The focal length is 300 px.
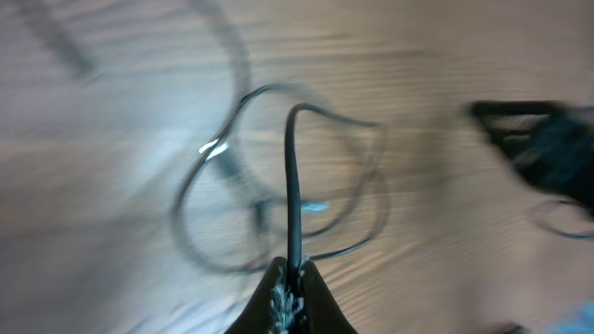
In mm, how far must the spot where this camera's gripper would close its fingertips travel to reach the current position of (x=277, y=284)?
22

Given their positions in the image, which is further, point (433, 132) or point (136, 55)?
point (433, 132)

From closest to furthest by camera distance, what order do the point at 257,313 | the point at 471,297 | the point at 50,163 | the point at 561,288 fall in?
the point at 257,313, the point at 50,163, the point at 471,297, the point at 561,288

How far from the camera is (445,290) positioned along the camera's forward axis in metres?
0.467

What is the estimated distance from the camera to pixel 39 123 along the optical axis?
23.3 centimetres

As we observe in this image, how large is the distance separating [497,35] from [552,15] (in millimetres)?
248

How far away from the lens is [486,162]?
1.736ft

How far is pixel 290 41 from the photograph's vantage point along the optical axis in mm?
343

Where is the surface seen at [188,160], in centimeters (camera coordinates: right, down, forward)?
(-10.3, -0.6, 28.7)

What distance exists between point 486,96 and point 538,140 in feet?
1.049

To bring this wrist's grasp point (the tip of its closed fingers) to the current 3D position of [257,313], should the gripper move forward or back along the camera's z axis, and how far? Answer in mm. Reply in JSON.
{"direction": "back", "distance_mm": 34}

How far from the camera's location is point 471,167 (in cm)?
50.8

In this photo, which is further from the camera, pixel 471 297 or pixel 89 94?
pixel 471 297

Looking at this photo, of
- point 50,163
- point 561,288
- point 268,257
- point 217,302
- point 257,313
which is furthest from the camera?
point 561,288

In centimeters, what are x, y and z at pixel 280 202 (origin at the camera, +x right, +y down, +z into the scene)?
(-1.9, 3.9, 33.3)

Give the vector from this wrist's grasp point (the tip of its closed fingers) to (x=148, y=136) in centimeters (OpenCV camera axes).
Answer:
(-13.4, -6.1, 17.5)

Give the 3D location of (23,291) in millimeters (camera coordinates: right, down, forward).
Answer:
(-208, 94, 227)

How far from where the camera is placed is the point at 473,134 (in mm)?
511

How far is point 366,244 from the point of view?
391 millimetres

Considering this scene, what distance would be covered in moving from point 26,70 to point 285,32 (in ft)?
0.776

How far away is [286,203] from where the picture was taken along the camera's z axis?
33.6cm

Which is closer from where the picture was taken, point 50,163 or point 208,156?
point 50,163

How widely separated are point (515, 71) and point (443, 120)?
254mm

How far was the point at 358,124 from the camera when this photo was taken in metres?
0.389

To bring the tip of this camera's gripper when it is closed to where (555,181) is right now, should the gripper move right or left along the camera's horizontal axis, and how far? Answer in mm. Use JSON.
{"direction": "right", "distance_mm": 236}

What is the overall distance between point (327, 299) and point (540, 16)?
84.9 centimetres

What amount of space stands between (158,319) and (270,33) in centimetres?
30.7
